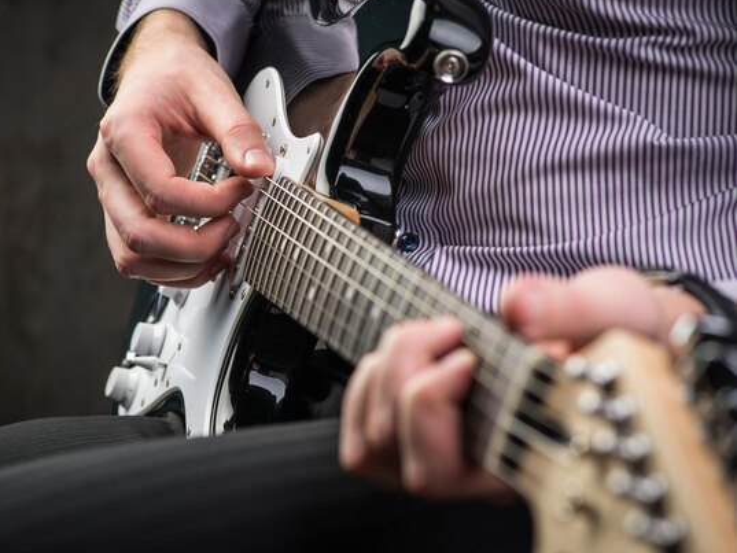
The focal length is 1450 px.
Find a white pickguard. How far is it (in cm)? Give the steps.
Position in the image: (207, 303)
Opposite edges: (144, 413), (279, 76)
Size in pixels = √((279 - 144)² + (413 - 76)²) = 363 px
Real size ≈ 24.2 cm
Distance from the camera = focal length · real size / size in pixels = 1450 · 24.2 / 363 = 96.7 cm
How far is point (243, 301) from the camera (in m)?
0.894
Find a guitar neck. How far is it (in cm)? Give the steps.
Position in the image: (373, 297)
Opposite edges: (255, 217), (516, 398)
Size in pixels = √((516 - 255)² + (398 - 217)²) = 318 px
Real size ≈ 15.6 cm
Distance from the camera = focal length · real size / size in pixels = 1450 · 15.6 / 318 = 71.1 cm
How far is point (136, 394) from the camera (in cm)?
105.6
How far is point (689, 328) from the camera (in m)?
0.555
